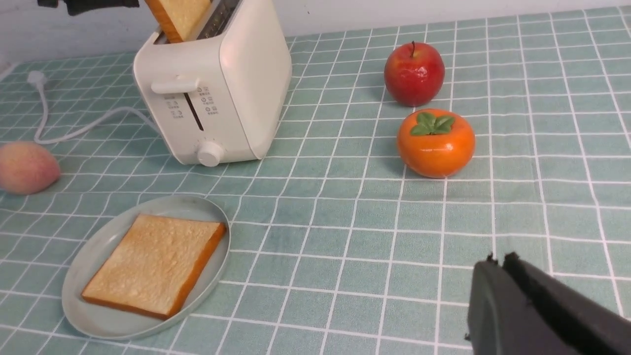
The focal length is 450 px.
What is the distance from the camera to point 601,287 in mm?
380

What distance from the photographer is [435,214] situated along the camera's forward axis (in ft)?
1.551

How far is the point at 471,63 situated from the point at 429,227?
12.78 inches

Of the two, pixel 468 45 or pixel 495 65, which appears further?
pixel 468 45

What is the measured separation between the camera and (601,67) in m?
0.598

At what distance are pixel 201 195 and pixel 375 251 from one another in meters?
0.244

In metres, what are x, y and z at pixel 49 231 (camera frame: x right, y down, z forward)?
(-0.356, 0.060, 0.579)

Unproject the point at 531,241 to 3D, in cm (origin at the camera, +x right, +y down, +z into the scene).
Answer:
(19.6, 5.3, 42.6)

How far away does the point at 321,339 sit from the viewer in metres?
0.398

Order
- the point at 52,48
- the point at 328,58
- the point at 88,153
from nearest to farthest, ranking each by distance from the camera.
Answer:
the point at 88,153 < the point at 328,58 < the point at 52,48

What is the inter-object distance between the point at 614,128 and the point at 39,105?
3.177 ft

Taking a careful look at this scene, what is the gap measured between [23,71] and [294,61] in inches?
27.28

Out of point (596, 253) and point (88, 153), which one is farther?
point (88, 153)

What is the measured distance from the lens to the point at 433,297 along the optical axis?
1.328 ft

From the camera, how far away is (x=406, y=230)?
0.465 m

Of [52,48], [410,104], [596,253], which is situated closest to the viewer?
[596,253]

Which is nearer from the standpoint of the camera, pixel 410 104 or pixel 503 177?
pixel 503 177

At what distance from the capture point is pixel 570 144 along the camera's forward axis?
50.8cm

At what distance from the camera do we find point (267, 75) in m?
0.588

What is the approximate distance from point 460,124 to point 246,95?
0.244 metres

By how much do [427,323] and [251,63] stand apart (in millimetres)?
351

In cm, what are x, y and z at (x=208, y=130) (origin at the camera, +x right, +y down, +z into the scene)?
(-14.1, -6.7, 54.1)

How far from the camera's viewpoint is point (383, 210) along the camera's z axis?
0.492 m
